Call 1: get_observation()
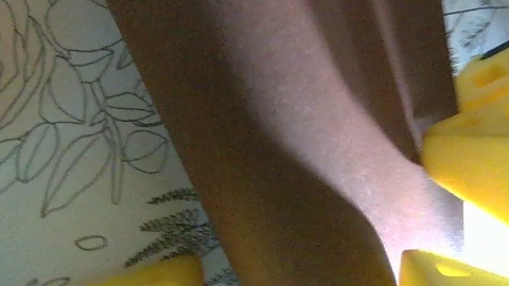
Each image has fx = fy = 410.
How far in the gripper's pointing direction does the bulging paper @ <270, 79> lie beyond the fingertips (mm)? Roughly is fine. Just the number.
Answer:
19
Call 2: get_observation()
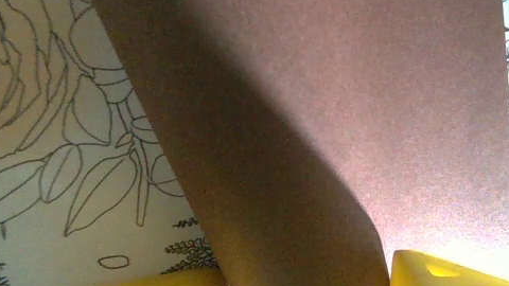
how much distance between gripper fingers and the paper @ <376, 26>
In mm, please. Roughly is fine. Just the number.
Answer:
57
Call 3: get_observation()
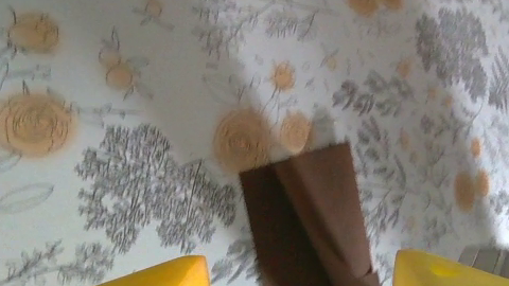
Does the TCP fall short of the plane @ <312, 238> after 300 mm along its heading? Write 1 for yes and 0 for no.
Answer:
0
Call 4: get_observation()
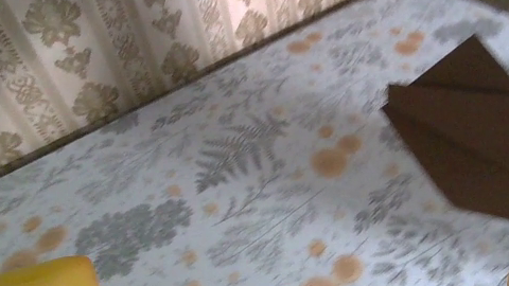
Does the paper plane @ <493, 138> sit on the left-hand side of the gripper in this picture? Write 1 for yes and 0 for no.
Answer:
0
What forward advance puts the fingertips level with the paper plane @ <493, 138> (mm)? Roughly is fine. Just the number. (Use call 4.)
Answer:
184
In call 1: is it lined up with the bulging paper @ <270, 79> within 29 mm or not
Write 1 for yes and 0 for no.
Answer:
0
